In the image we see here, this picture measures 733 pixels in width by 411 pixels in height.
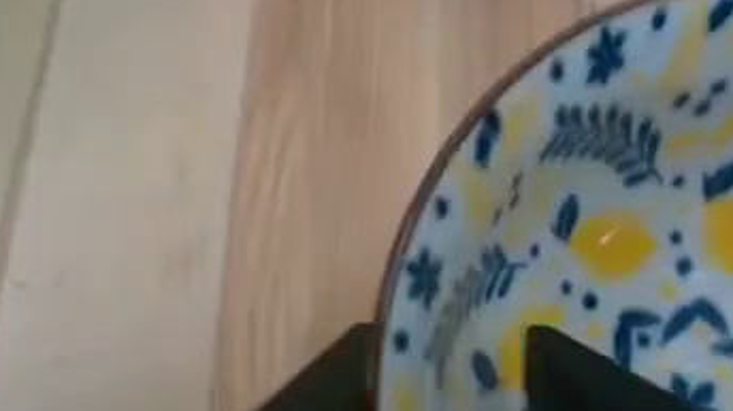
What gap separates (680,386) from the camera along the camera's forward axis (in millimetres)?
124

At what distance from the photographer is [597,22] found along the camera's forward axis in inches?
3.80

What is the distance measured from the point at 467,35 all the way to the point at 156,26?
0.235 ft

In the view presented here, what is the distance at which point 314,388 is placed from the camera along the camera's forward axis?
0.080 metres

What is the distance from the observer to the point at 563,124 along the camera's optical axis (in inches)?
4.12

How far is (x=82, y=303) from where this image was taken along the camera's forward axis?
0.139 metres

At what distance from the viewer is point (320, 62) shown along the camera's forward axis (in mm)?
159

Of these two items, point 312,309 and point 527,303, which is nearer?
point 527,303

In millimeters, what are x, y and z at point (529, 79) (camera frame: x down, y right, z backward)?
(-17, 22, -95)

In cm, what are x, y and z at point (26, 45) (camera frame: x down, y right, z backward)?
(-3.6, -7.7, -15.9)

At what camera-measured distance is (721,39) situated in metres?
0.104

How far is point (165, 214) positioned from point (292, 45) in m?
0.048

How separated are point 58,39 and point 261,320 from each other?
81mm

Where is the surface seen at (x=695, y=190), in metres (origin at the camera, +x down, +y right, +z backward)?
(-0.003, 0.060, -0.123)

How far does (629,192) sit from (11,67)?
13.4 centimetres

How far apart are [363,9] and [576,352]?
0.102m

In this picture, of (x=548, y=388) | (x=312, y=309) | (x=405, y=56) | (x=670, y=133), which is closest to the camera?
(x=548, y=388)

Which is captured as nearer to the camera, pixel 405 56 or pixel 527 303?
pixel 527 303

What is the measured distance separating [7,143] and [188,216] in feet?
0.142

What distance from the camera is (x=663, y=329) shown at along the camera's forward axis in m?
0.126

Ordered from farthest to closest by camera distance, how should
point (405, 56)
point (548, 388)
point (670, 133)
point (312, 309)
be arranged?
point (405, 56) → point (312, 309) → point (670, 133) → point (548, 388)

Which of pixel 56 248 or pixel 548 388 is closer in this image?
pixel 548 388

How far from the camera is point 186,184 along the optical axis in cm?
14.8
